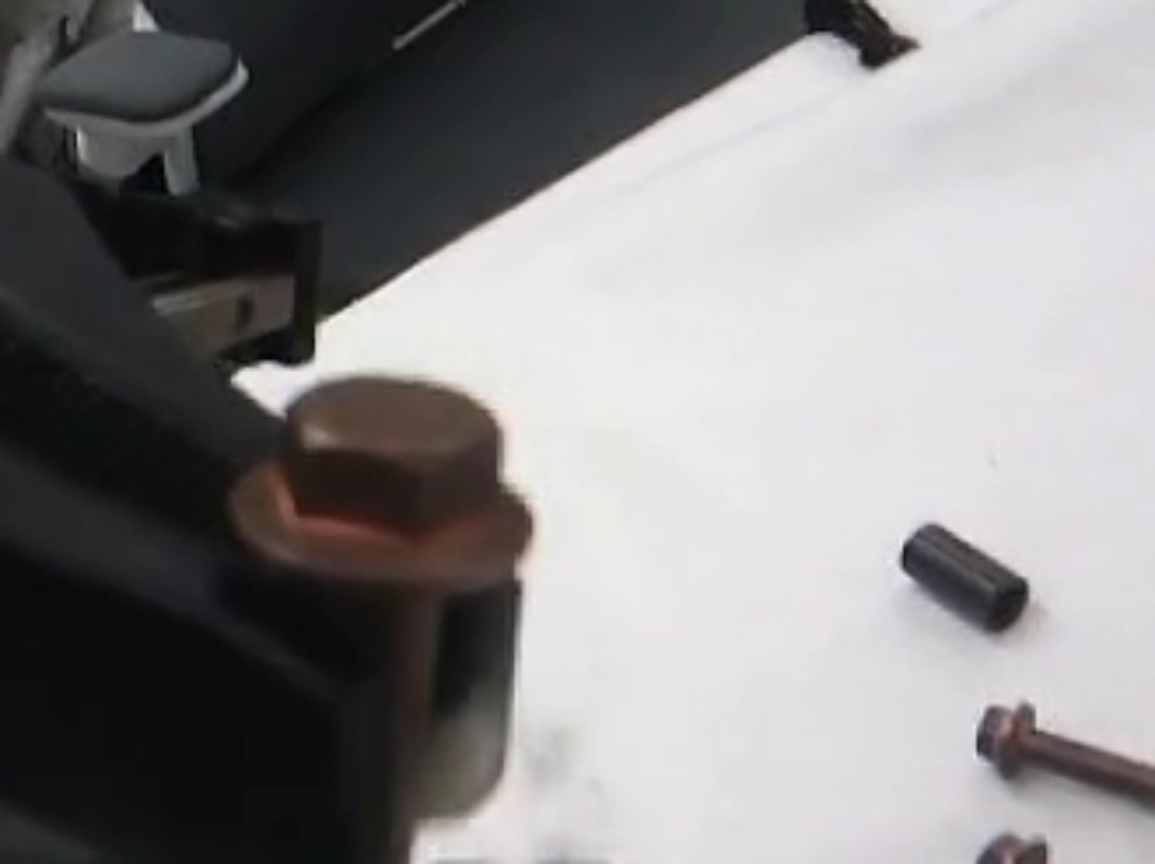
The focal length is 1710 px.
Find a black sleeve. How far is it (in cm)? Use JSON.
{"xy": [971, 578], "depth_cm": 46.5}
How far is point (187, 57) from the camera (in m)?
1.189
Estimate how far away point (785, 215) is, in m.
0.647
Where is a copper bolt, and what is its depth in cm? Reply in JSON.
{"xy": [393, 505], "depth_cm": 10.6}
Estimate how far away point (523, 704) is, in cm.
50.7
